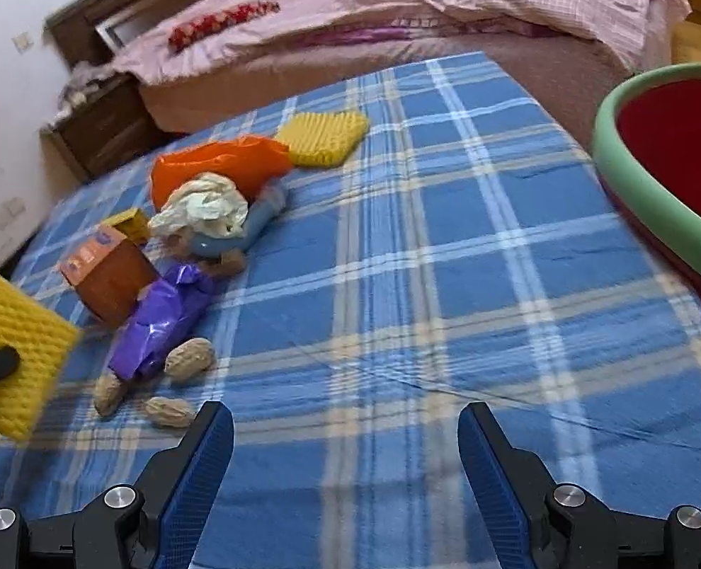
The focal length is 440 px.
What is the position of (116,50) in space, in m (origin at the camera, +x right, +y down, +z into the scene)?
(-1.111, -1.124, 1.654)

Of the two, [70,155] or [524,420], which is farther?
[70,155]

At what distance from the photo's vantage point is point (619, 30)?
1.802 ft

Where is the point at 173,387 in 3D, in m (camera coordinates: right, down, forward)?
(-0.091, 0.052, 0.208)

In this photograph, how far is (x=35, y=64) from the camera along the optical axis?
1470 mm

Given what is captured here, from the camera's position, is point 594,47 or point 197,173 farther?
point 594,47

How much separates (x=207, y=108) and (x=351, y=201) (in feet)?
4.527

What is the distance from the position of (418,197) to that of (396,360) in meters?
0.111

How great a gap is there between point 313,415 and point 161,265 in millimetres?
179

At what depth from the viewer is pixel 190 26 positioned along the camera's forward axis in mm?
1425

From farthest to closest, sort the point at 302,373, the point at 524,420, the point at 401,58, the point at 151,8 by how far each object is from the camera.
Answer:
the point at 151,8
the point at 401,58
the point at 302,373
the point at 524,420

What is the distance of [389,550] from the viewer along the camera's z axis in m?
0.126

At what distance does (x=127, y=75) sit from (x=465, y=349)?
195.3 centimetres

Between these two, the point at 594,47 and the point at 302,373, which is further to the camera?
the point at 594,47

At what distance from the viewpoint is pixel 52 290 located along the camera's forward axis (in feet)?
1.087

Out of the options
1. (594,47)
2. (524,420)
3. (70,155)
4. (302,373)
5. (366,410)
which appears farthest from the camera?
(70,155)

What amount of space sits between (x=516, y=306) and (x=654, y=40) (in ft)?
2.763

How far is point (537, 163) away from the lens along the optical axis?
0.241 m

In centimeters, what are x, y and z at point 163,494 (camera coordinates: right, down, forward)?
(-3.6, 4.0, 7.2)

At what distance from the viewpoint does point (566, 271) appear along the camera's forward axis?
0.182 metres

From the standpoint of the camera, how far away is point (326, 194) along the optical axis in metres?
0.284

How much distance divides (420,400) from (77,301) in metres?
0.283

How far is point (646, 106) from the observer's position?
0.802ft
